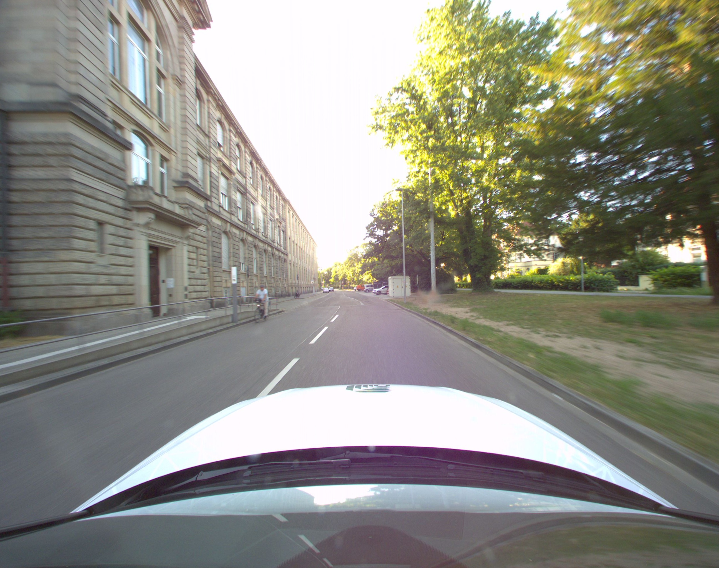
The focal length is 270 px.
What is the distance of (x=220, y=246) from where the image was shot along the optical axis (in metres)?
19.8

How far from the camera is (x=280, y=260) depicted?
39.4 metres

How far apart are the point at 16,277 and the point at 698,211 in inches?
727

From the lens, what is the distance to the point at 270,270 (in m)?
33.3

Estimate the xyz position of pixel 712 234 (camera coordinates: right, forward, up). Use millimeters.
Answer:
(12547, 9691, 1693)

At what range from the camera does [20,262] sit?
7.87 metres

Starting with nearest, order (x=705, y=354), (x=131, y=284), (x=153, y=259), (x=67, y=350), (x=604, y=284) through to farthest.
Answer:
(x=705, y=354), (x=67, y=350), (x=131, y=284), (x=153, y=259), (x=604, y=284)

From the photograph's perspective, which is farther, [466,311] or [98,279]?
[466,311]

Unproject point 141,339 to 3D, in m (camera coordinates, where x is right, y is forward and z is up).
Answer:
(-5.82, 7.03, -1.48)

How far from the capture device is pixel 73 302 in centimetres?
794

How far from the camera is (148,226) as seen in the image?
10.7 meters

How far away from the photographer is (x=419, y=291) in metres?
39.2

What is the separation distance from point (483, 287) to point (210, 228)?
20995mm

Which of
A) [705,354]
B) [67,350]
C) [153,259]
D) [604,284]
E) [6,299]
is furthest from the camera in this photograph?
[604,284]

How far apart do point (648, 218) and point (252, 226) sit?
28943 millimetres

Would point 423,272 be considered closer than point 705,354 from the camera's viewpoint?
No

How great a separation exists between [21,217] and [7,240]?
2.40ft

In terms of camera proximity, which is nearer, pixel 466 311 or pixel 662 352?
pixel 662 352

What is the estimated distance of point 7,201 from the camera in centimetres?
773

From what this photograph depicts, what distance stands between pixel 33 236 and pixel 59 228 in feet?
2.34

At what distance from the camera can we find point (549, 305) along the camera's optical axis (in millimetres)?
12076

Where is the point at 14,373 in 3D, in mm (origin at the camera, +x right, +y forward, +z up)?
(-5879, 4520, -1518)

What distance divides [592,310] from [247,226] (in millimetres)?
25999
